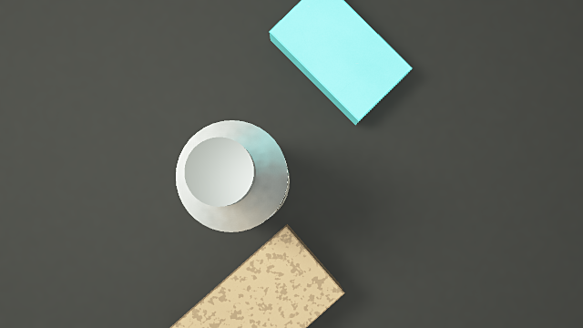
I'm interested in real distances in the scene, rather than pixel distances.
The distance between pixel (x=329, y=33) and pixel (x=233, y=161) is 169 millimetres.
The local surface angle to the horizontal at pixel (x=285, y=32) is 0 degrees.
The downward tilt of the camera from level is 87 degrees.
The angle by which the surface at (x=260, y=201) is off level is 63 degrees.
